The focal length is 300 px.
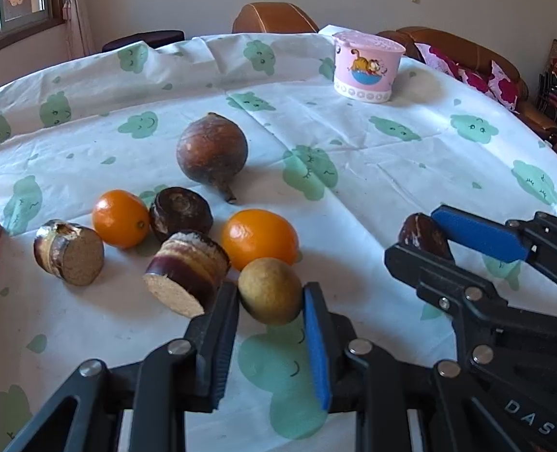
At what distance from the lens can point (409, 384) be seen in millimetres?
68

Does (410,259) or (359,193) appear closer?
(410,259)

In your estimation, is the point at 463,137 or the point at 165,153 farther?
the point at 463,137

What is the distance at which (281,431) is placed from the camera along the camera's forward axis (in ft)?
0.33

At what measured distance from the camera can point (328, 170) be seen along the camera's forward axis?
0.742 feet

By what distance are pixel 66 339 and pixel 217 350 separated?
96mm

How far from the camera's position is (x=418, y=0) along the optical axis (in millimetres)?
1886

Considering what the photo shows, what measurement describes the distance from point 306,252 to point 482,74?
3106 millimetres

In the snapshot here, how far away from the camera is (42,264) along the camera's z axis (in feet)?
0.40

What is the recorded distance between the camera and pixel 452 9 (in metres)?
1.94

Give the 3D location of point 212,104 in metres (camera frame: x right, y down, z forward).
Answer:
(-0.075, -0.139, 0.311)

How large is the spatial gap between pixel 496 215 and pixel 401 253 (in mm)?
167

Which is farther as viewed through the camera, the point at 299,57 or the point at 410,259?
the point at 299,57

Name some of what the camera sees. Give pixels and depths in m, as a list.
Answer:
- cut brown chunks (187, 273): 0.118 m
- bench (375, 176): 0.231 m
- small tan fruit (270, 291): 0.109 m

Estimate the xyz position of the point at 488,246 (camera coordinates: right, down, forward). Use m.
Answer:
(0.109, 0.012, 0.125)

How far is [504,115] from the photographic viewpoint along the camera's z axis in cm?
28.1

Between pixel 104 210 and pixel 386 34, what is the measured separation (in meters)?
2.68

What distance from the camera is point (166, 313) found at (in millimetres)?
135
